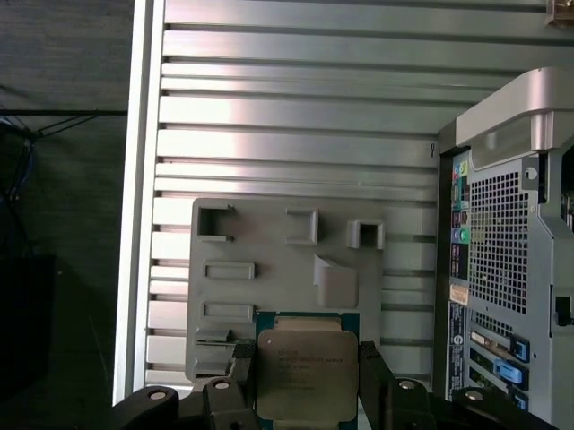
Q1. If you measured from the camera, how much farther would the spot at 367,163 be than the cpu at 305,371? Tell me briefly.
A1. 26.4 cm.

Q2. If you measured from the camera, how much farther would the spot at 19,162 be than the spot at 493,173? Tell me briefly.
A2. 87.8 cm.

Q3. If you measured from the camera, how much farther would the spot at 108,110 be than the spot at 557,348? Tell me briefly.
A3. 95.1 cm.

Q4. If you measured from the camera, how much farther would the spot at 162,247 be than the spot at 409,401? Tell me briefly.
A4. 31.2 cm.

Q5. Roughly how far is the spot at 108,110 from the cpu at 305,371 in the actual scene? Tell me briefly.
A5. approx 127.5 cm

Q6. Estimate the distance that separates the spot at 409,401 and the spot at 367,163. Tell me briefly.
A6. Around 34.0 cm, point to point.

